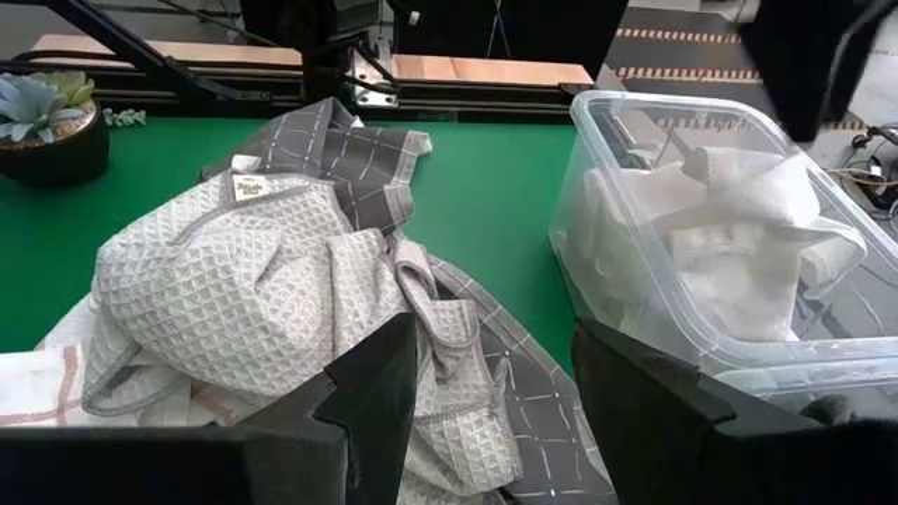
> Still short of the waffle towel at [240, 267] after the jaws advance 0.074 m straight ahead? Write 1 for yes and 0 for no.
1
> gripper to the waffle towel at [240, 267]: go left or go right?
left
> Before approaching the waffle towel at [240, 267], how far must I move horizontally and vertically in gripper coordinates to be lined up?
0.129 m to the left, 0.039 m down
